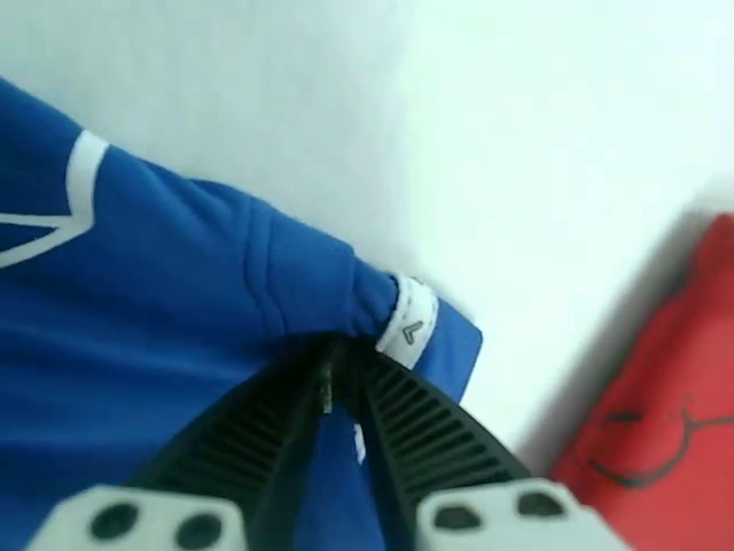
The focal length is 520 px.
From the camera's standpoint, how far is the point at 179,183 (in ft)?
0.34

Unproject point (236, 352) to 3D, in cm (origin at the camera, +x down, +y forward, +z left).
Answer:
(1.8, 12.0, 3.2)

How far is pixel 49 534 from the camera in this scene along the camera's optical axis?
0.218 ft

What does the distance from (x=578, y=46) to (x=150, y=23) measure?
0.266 feet

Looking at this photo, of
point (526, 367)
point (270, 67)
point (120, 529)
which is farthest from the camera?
point (526, 367)

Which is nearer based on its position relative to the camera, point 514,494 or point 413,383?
point 514,494

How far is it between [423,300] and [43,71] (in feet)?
0.29

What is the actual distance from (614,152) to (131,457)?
0.13 metres

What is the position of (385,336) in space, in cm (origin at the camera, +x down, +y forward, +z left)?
(1.4, 11.7, -0.2)

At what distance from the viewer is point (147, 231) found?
106 millimetres

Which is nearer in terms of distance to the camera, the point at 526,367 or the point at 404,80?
the point at 404,80

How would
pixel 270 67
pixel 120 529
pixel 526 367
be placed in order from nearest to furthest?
pixel 120 529, pixel 270 67, pixel 526 367

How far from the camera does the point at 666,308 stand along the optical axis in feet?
0.37

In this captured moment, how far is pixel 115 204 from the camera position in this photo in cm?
10.3

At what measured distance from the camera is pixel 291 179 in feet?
0.35

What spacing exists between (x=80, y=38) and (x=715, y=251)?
132mm

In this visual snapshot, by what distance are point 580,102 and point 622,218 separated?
27mm

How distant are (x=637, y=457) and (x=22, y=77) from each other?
15.0 centimetres

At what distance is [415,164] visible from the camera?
0.351ft

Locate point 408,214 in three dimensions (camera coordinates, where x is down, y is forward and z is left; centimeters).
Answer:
(-1.3, 11.1, -0.7)

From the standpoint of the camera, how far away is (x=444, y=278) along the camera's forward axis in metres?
0.12

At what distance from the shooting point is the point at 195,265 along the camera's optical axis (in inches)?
4.29

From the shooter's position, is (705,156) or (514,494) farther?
(705,156)
